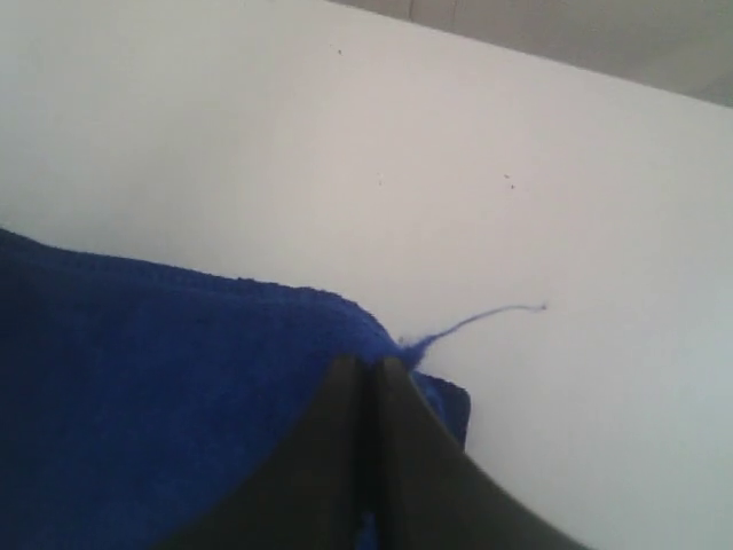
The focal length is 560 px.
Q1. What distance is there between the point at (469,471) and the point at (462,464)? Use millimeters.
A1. 2 mm.

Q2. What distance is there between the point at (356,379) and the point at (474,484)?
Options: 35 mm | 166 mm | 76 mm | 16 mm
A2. 35 mm

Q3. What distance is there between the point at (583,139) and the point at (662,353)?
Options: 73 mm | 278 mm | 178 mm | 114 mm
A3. 114 mm

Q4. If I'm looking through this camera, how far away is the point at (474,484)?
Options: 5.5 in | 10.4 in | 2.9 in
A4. 2.9 in

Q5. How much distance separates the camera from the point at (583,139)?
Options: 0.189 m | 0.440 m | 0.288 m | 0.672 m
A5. 0.288 m

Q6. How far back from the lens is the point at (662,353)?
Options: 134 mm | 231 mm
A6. 231 mm

